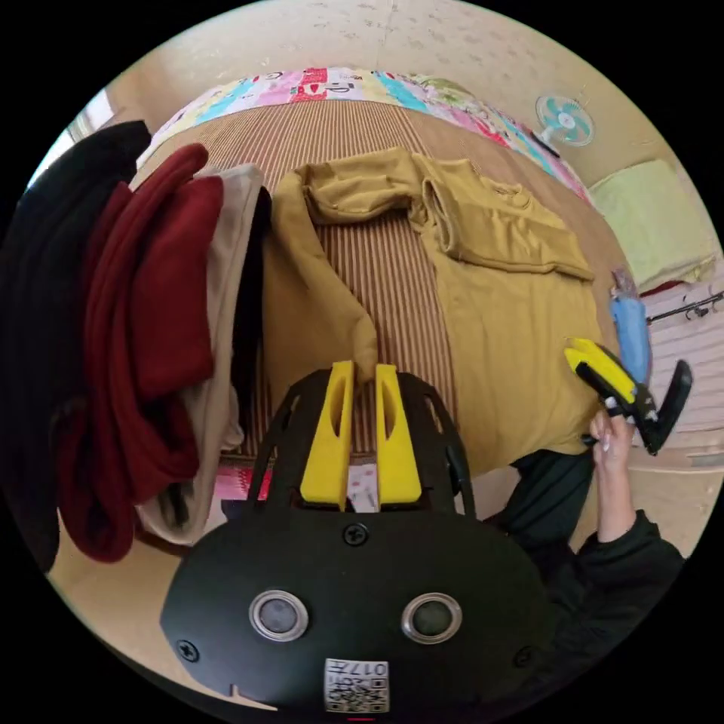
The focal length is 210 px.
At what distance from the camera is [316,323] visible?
0.640 ft

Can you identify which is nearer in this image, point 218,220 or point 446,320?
point 218,220

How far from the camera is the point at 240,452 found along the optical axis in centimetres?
18.2

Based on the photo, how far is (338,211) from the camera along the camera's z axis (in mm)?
213

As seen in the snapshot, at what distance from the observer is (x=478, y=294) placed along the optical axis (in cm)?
24.4

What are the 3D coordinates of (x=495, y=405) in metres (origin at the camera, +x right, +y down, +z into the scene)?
(0.156, 0.044, 0.226)

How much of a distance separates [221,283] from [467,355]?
0.809 ft

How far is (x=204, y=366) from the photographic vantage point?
3.76 inches

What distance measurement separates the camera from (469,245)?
0.253 m

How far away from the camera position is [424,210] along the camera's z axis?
24.1 centimetres

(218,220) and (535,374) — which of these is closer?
(218,220)

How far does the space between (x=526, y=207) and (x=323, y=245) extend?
47.3 cm

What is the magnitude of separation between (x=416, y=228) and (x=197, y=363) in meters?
0.281

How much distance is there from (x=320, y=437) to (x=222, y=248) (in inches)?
5.81

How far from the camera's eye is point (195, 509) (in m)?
0.085

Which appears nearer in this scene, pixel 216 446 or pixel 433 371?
pixel 216 446

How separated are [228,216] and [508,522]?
65.0cm

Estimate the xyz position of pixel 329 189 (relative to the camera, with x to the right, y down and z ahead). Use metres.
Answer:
(-0.044, -0.226, 0.211)

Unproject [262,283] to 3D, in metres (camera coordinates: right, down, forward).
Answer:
(-0.104, -0.086, 0.194)

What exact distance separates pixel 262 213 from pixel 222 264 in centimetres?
10.0

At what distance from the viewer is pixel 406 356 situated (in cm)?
21.4

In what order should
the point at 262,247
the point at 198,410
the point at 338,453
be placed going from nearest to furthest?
the point at 338,453 < the point at 198,410 < the point at 262,247

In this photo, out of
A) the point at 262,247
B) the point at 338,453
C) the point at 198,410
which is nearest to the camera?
the point at 338,453
